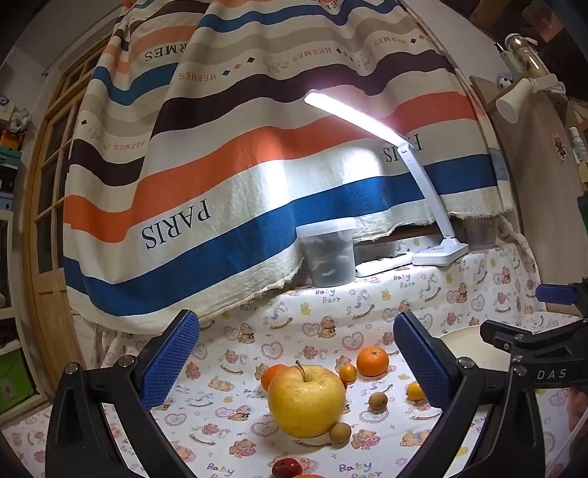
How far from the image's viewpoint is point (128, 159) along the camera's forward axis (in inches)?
15.25

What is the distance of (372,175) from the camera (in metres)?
0.395

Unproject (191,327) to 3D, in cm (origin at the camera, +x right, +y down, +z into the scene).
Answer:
(-5.0, 4.3, 9.9)

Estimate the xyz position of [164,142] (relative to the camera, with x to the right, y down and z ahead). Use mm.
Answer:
(-215, -162, 314)

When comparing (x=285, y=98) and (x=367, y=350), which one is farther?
(x=285, y=98)

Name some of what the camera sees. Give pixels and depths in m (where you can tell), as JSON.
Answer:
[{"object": "red fruit", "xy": [287, 468]}, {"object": "striped hanging cloth", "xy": [239, 152], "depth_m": 0.346}, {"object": "large yellow apple", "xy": [306, 402], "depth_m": 0.182}, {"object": "mandarin", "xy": [372, 361], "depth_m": 0.289}]

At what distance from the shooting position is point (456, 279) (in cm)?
34.2

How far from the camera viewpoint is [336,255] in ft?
1.205

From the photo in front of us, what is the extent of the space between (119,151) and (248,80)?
330 millimetres

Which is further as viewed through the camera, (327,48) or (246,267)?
(327,48)

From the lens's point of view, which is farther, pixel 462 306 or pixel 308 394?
pixel 462 306

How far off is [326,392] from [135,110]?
2.305ft

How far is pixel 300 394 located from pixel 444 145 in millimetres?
461

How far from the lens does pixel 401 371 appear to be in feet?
0.931

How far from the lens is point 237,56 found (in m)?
0.367

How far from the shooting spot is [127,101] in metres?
0.419

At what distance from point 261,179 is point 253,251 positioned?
0.110 m

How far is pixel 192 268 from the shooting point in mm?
324
